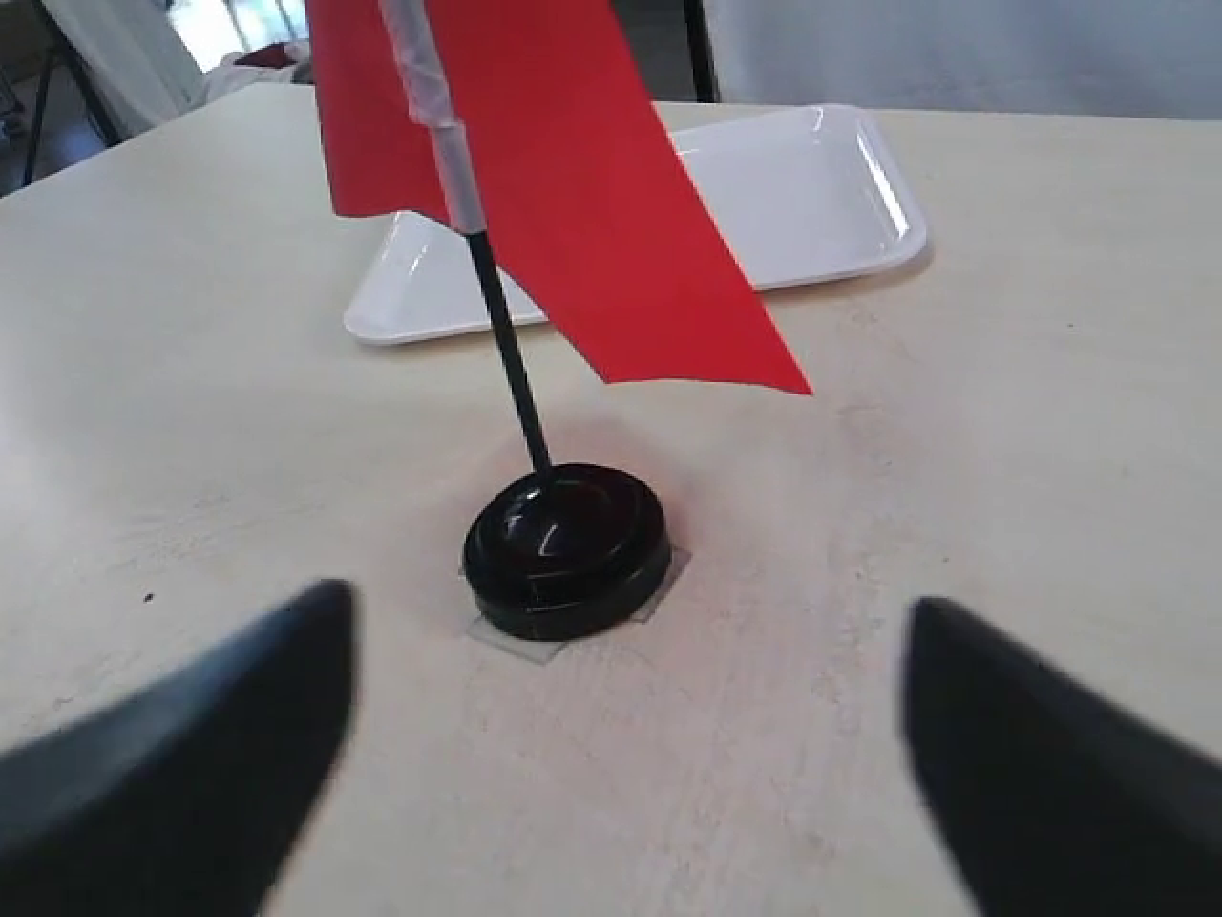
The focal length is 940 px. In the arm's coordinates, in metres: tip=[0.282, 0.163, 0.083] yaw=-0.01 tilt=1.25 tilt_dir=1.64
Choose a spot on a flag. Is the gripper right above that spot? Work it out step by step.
Flag: pixel (556, 172)
Spot straight below the gripper: below the image
Error right in the image ≈ -0.015 m
Error up in the image ≈ 0.153 m
Image right, in the arm's axes = (cos(yaw), sin(yaw)) = (cos(-0.01), sin(-0.01)) = (1.000, -0.010)
Image up, in the arm's axes = (-sin(yaw), cos(yaw)) = (0.010, 1.000)
Move = error right × image right + error up × image up = -0.015 × (1.000, -0.010) + 0.153 × (0.010, 1.000) = (-0.013, 0.153) m
Target = tip + move = (0.282, 0.163) + (-0.013, 0.153) = (0.269, 0.316) m
Distance to move = √((-0.013)² + 0.153²) = 0.154 m
Lined up (within 0.02 m)? 0.154 ≥ 0.02, so no
